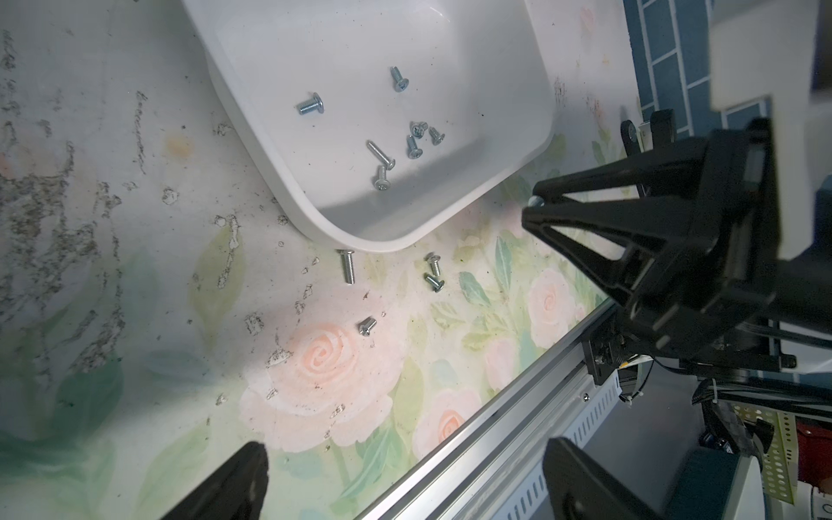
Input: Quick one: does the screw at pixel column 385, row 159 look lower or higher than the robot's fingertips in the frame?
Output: higher
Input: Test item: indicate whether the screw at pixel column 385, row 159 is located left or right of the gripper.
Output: left
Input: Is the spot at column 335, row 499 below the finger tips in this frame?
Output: yes
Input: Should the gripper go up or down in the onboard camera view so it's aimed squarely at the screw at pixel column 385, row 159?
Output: up
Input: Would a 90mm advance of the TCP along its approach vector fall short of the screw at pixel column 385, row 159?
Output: yes
